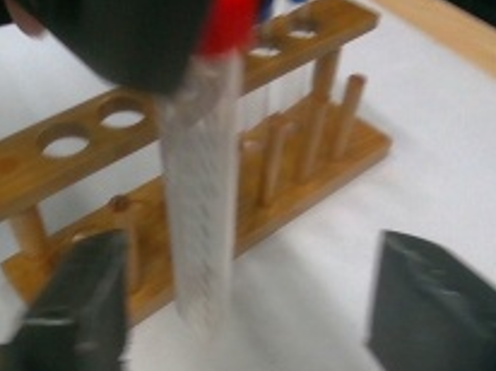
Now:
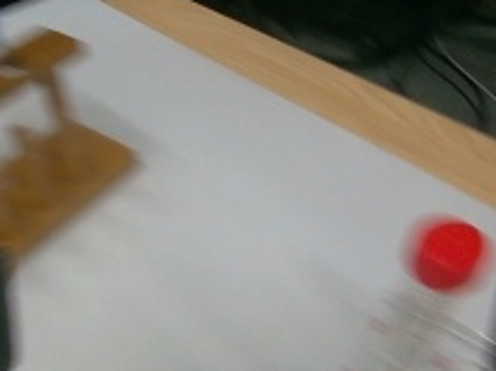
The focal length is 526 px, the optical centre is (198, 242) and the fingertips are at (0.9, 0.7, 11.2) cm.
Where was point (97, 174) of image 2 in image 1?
[353, 157]
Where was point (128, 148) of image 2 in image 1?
[384, 134]
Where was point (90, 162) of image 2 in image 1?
[346, 143]
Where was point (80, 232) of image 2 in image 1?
[333, 214]
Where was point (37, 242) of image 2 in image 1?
[293, 216]
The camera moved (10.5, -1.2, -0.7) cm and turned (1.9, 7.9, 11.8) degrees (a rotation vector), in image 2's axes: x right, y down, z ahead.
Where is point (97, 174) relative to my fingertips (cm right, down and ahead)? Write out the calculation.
Same point in image 1: (353, 157)
Lens distortion: small
Without the rotation = (353, 157) rotated by (-1.9, -7.9, -11.8) degrees = (259, 155)
Disparity in x = 259 - 97 = 162 px
Pixels from centre = 259 - 198 = 61 px
Depth = (focal length * move right - pixels from centre * move ahead) / disparity = (526 * 10.5 - 61 * (-0.7)) / 162 = (5523 - (-42.7)) / 162 = 5565.7 / 162 = 34.4 cm
Right of the camera = (x - centre x) * depth / focal length = (97 - 198) * 34.4 / 526 = -6.6 cm
Down from the camera = (y - centre y) * depth / focal length = (174 - 242) * 34.4 / 526 = -4.4 cm
From the fingertips = (right, down, depth) - fingertips = (-6.6, -4.4, 34.4) - (0.9, 0.7, 11.2) = (-7.5, -5.1, 23.2) cm
Would the fingertips close on that exact spot? no
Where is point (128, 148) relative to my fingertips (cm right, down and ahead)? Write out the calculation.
Same point in image 1: (384, 134)
Lens distortion: small
Without the rotation = (384, 134) rotated by (-1.9, -7.9, -11.8) degrees = (282, 128)
Disparity in x = 282 - 128 = 154 px
Pixels from centre = 282 - 198 = 84 px
Depth = (focal length * move right - pixels from centre * move ahead) / disparity = (526 * 10.5 - 84 * (-0.7)) / 154 = (5523 - (-58.8)) / 154 = 5581.8 / 154 = 36.2 cm
Right of the camera = (x - centre x) * depth / focal length = (128 - 198) * 36.2 / 526 = -4.8 cm
Down from the camera = (y - centre y) * depth / focal length = (148 - 242) * 36.2 / 526 = -6.5 cm
From the fingertips = (right, down, depth) - fingertips = (-4.8, -6.5, 36.2) - (0.9, 0.7, 11.2) = (-5.7, -7.2, 25.0) cm
Would the fingertips close on that exact spot? no
